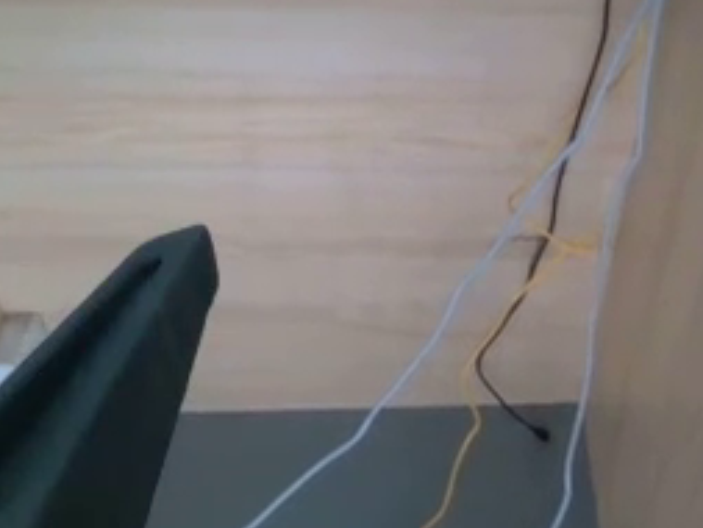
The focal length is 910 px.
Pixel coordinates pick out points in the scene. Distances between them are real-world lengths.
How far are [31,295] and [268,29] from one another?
49.6cm

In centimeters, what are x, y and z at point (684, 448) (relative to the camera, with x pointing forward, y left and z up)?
(80.3, -29.9, -16.7)

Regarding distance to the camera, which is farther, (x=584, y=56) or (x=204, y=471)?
(x=204, y=471)

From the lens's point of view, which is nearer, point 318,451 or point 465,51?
point 465,51

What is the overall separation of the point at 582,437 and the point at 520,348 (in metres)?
0.161

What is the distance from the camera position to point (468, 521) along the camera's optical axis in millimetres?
1212

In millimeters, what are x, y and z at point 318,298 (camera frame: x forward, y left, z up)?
(1199, 35, -46)

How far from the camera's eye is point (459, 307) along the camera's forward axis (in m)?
1.191

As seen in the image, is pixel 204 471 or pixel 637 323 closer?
pixel 637 323

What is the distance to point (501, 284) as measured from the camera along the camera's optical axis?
1.157 meters

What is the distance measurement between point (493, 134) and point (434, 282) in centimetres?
23.3

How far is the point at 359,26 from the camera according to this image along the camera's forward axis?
93.0 centimetres

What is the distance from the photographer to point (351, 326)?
1.234 metres

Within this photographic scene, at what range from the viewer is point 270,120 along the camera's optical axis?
3.341 ft

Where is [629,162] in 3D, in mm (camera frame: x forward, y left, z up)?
(998, -305, 110)

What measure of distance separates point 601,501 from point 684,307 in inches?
17.79

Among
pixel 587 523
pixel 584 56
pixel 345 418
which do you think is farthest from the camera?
pixel 345 418

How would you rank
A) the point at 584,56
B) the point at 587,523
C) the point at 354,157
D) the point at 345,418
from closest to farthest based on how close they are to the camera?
the point at 584,56, the point at 354,157, the point at 587,523, the point at 345,418

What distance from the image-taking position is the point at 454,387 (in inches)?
51.38

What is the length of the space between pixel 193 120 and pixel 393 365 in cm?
44.1

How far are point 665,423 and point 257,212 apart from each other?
0.515 meters

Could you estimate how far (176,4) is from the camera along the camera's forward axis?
93.3 cm

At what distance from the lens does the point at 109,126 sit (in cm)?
104.0
